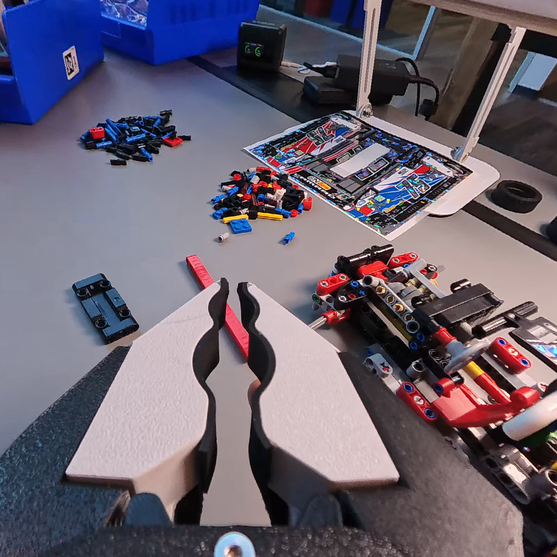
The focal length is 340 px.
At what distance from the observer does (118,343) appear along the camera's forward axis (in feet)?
0.668

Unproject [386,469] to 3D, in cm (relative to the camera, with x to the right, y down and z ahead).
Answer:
(2.0, 3.7, 6.5)

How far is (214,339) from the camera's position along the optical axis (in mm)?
100

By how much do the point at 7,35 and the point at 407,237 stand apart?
427mm

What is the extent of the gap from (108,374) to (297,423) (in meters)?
0.048

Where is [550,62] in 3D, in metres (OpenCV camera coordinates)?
(1.988, -1.577, 3.042)

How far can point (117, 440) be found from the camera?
0.207 ft

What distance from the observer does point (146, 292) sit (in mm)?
238

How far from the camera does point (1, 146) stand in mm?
349

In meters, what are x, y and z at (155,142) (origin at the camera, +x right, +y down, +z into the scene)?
(-0.142, -0.151, 0.392)

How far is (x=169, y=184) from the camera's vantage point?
34.6 centimetres

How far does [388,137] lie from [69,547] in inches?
19.12

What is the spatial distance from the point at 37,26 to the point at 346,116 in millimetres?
369

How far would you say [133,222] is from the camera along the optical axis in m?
0.293

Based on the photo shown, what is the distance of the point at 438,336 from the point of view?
18.6cm

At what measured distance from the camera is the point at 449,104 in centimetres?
244.4
